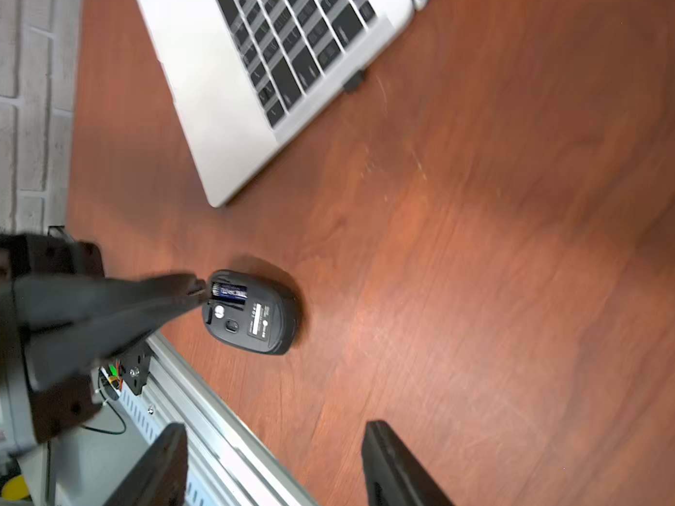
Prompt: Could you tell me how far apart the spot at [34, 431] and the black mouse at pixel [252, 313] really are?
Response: About 0.155 m.

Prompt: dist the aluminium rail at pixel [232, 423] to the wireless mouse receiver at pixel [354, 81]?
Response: Estimated: 0.313 m.

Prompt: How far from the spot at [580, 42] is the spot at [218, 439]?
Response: 0.399 m

